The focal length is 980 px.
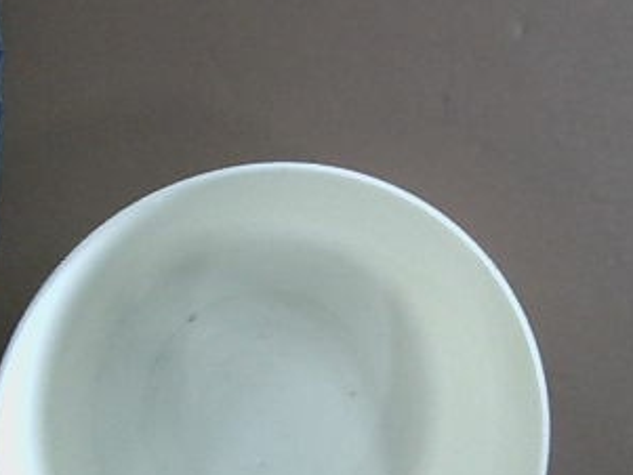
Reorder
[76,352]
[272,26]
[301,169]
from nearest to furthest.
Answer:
[301,169] < [76,352] < [272,26]

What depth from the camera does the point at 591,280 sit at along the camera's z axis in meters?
0.272

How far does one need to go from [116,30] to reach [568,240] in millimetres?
135

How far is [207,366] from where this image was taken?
0.253m

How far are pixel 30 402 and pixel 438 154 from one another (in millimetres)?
122

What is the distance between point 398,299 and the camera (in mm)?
252

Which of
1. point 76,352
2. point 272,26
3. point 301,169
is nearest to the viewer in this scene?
point 301,169

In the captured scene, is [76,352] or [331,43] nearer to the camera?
[76,352]

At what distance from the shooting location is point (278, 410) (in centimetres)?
25.5

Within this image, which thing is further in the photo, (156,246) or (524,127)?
(524,127)

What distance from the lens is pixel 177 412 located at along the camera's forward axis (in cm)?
25.2

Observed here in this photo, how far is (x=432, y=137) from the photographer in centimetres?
26.5

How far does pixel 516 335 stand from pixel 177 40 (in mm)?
115

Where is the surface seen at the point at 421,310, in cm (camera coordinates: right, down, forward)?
(2.7, 1.8, 24.9)

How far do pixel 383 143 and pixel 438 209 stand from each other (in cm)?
2.3

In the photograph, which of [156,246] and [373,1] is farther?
[373,1]

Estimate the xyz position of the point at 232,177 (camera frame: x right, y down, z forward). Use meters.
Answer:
(-0.018, -0.013, 0.211)

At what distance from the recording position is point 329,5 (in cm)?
26.1

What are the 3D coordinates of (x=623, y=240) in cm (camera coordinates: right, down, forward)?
(8.6, 0.1, 27.3)

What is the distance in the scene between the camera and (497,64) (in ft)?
0.878

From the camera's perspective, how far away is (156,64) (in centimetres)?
25.5

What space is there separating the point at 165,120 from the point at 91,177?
0.078 feet

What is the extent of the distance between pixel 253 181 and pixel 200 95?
0.165ft
